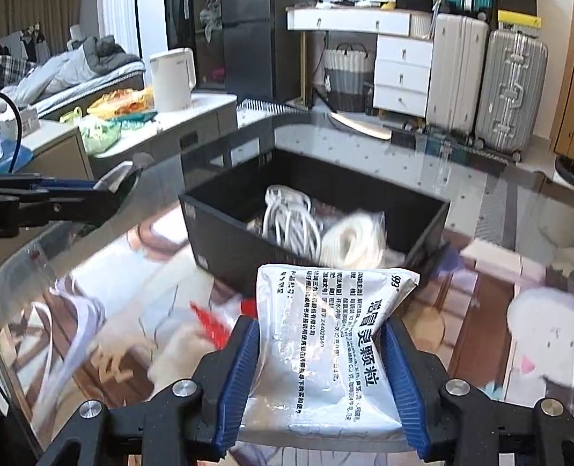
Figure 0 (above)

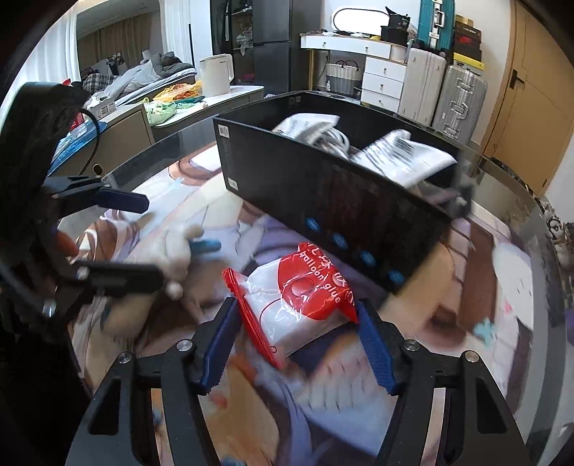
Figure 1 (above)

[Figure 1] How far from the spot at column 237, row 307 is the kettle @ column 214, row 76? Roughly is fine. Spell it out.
four feet
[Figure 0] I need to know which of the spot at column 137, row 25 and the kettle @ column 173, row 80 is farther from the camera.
the spot at column 137, row 25
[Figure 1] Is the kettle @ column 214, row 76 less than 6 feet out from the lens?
yes
